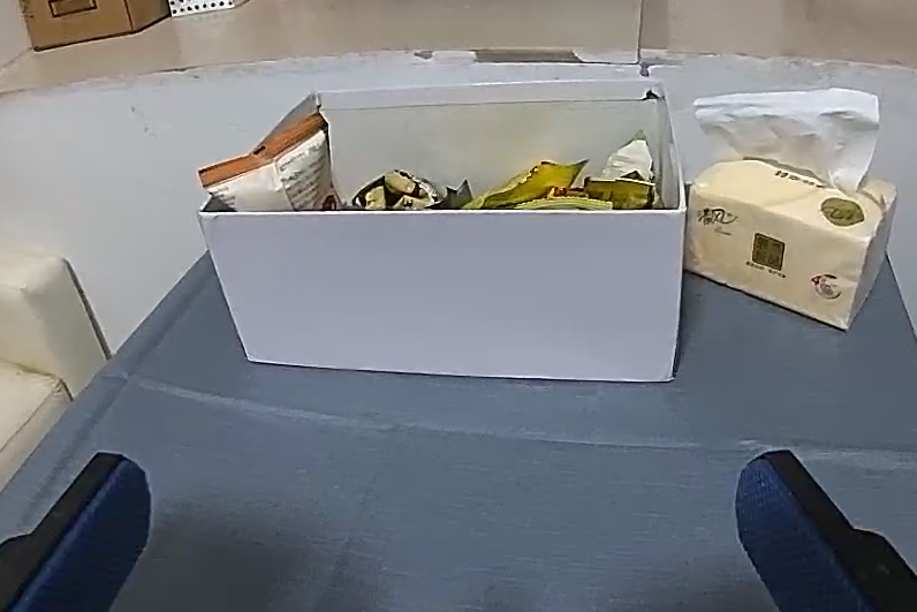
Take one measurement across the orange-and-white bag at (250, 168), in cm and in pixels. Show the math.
Real size ~ 7.9 cm
Edge pixels: (199, 175), (329, 159)
Size in pixels = sqrt((329 - 199)**2 + (175 - 159)**2) = 131 px
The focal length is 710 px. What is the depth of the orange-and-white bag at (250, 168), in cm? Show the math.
Depth = focal length * real size / size in pixels = 710 * 7.9 / 131 = 42.8 cm
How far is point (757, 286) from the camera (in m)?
0.46
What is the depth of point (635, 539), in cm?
32.3
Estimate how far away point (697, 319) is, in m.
0.46
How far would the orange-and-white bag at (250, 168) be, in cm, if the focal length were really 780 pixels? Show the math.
Depth = focal length * real size / size in pixels = 780 * 7.9 / 131 = 47.0 cm
